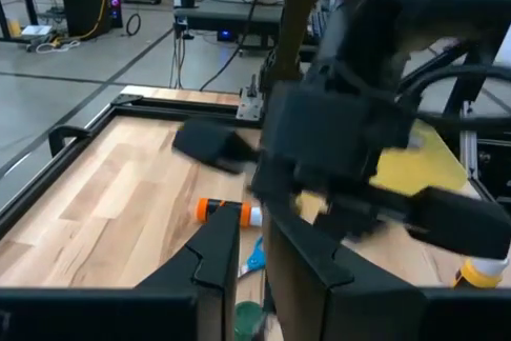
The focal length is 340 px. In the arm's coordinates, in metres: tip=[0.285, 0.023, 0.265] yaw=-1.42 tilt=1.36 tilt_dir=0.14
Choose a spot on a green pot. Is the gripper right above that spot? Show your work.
Green pot: at (248, 319)
Going straight down, the gripper lands: below the image
Gap right in the image ≈ 0.016 m
Gap up in the image ≈ 0.081 m
Image right, in the arm's axes = (cos(yaw), sin(yaw)) = (cos(-1.42), sin(-1.42)) = (0.150, -0.989)
Image up, in the arm's axes = (-sin(yaw), cos(yaw)) = (0.989, 0.150)
Move = gap right × image right + gap up × image up = 0.016 × (0.150, -0.989) + 0.081 × (0.989, 0.150) = (0.083, -0.004) m
Target = tip + move = (0.285, 0.023) + (0.083, -0.004) = (0.368, 0.019) m
Distance to move = √(0.083² + (-0.004)²) = 0.083 m
Lined up (within 0.02 m)? 0.083 ≥ 0.02, so no
